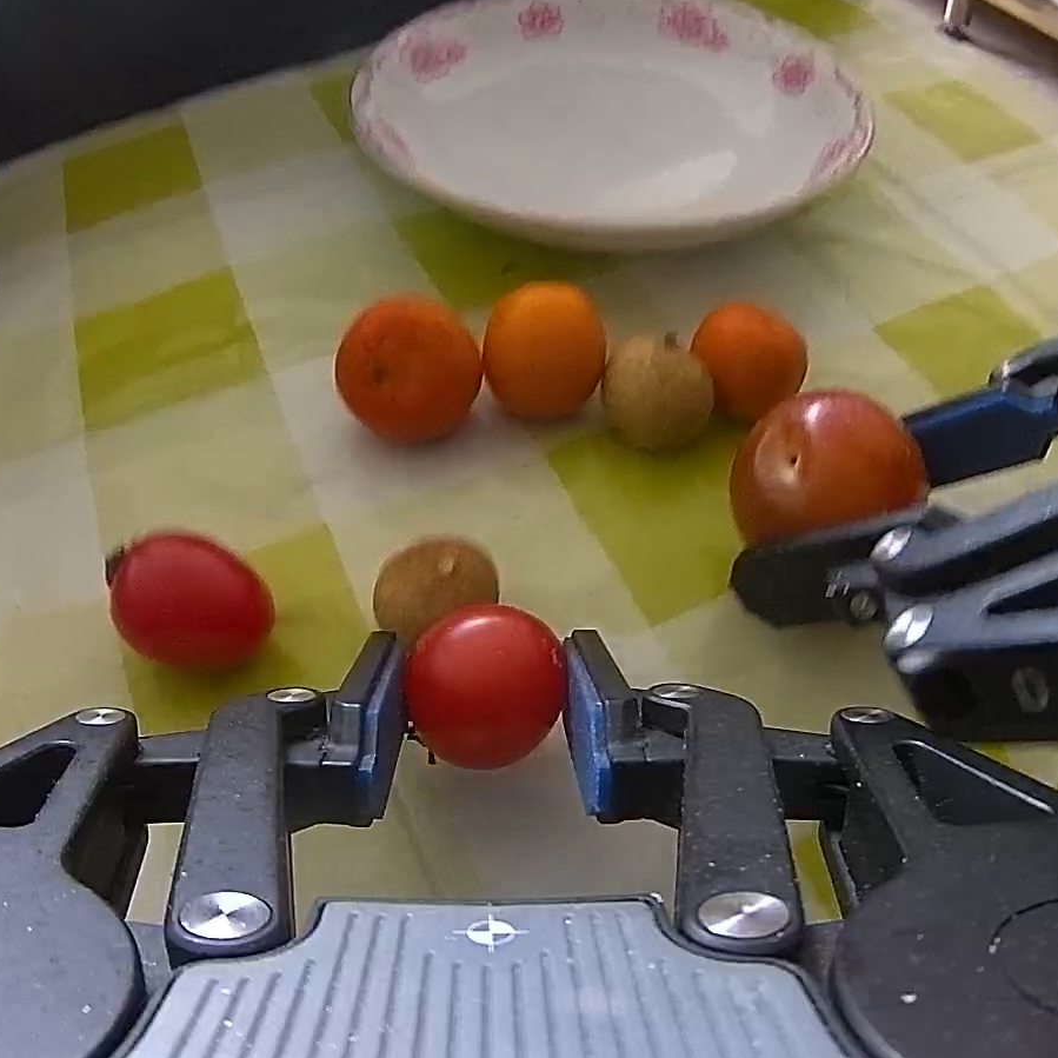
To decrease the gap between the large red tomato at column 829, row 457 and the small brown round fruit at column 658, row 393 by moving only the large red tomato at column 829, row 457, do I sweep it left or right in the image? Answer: left
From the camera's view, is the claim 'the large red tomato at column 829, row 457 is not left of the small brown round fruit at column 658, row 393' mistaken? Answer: no
